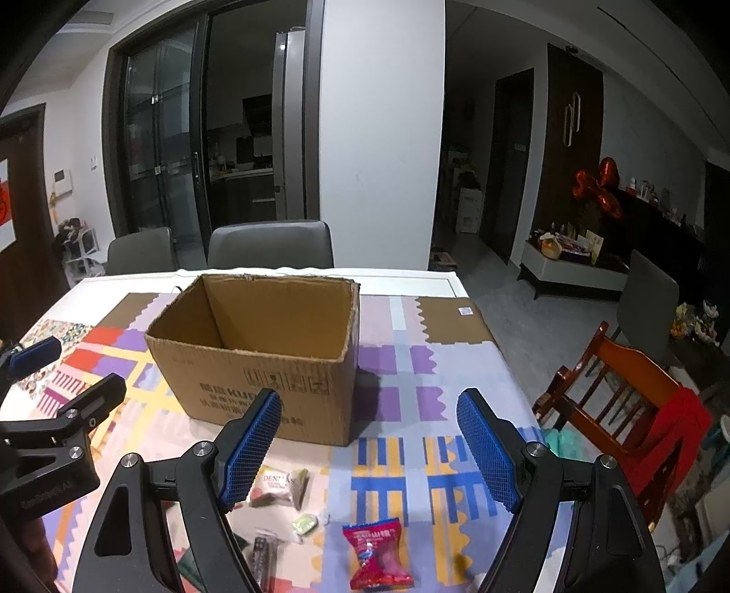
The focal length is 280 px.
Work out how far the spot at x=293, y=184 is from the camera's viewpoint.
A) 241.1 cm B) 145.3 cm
B
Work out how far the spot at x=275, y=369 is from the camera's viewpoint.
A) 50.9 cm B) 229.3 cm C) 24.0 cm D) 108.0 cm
C
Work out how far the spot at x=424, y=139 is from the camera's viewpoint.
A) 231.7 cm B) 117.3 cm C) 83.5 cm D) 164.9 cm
B
